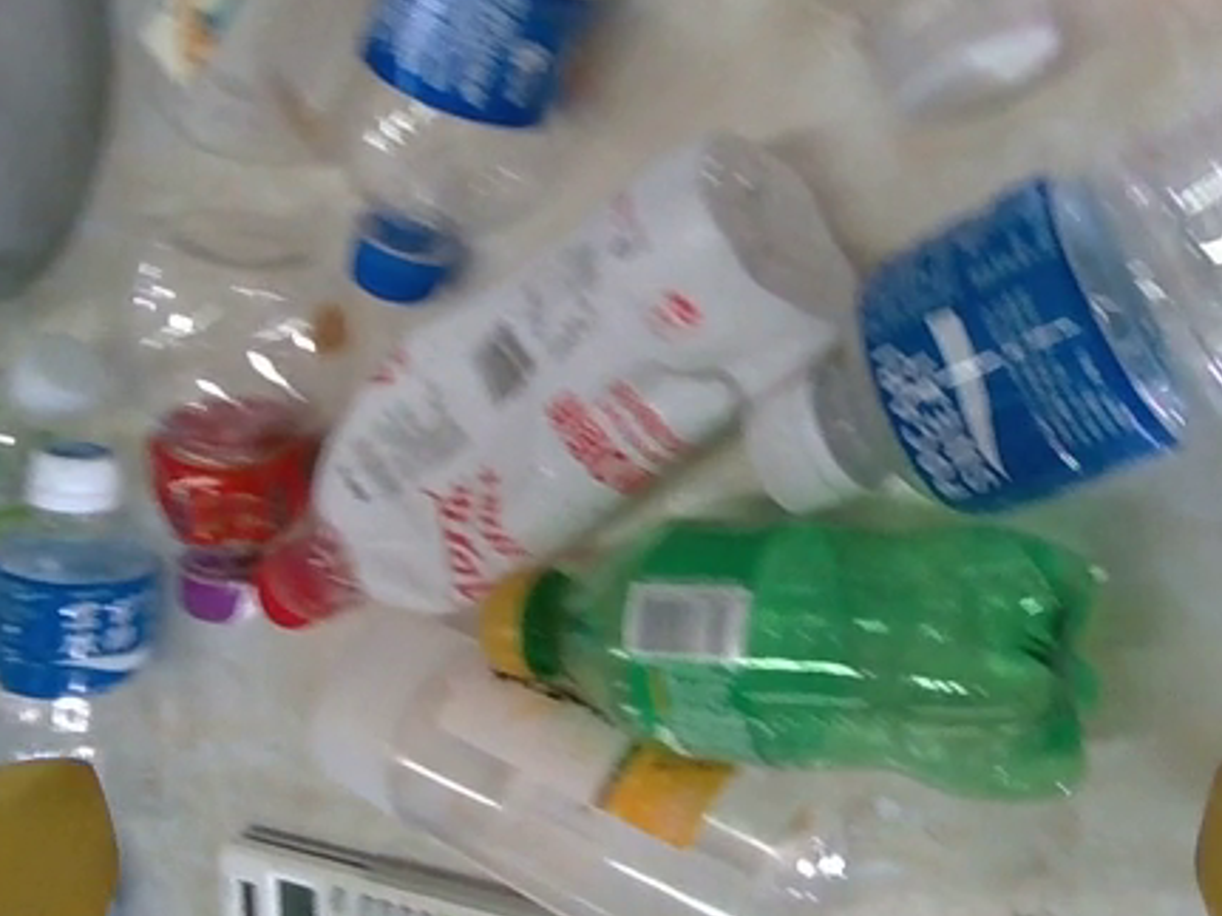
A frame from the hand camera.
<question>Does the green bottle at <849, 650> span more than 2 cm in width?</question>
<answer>Yes.</answer>
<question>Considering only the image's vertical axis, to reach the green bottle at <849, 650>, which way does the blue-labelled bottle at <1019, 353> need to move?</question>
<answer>Down.</answer>
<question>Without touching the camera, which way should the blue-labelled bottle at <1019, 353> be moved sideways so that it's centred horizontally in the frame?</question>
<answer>Left.</answer>
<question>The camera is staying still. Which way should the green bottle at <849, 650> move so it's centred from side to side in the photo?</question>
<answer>Left.</answer>
